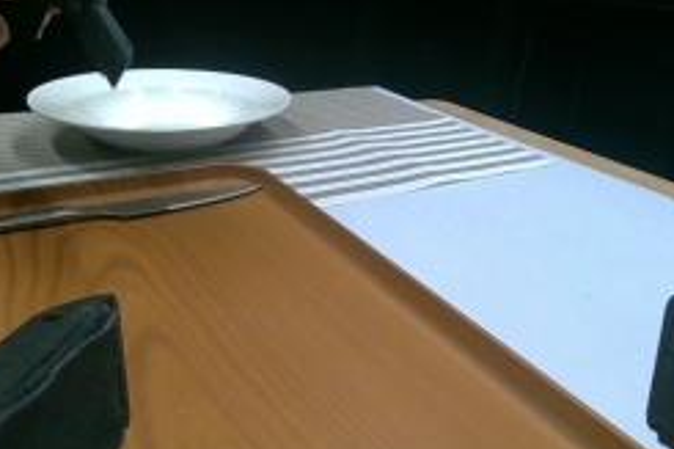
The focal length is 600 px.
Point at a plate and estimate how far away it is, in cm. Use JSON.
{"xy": [174, 108], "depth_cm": 55.4}
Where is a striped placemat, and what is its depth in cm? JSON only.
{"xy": [356, 147], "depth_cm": 51.9}
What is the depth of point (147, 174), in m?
0.397
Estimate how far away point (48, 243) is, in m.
0.327
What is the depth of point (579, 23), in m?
1.147
